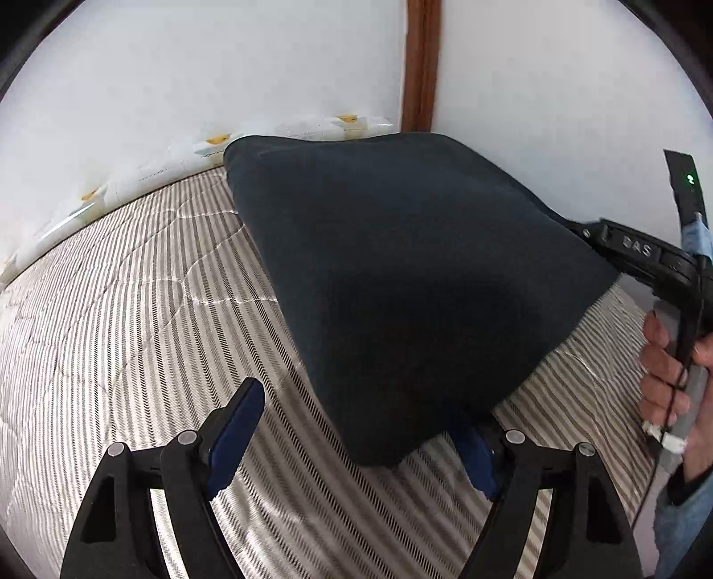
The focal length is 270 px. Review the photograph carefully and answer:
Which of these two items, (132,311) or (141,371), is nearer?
(141,371)

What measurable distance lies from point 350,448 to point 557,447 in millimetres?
133

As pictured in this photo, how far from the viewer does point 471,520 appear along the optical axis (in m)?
0.098

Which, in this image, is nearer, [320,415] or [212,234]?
[320,415]

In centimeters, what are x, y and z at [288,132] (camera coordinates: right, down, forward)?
(-11.0, -30.0, 39.5)

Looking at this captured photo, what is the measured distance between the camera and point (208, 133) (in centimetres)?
33.7

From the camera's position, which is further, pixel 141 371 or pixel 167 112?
pixel 167 112

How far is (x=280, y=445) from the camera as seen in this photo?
124 mm

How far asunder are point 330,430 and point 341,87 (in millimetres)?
539

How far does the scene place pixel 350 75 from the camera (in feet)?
1.251

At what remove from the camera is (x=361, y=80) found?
1.301 feet

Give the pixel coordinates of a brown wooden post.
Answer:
[419, 63]

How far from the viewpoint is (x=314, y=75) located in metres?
0.355

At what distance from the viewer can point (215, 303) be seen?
0.183 meters

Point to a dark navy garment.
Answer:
(401, 276)

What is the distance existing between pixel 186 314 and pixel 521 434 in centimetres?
21.0

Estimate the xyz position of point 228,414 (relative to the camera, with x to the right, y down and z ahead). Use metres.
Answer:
(-0.042, 0.037, 0.082)

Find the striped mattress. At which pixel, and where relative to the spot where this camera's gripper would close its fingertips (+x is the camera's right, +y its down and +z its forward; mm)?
(134,312), offset (-183, -30, 48)

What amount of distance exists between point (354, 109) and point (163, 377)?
534 mm

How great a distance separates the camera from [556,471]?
0.173 ft
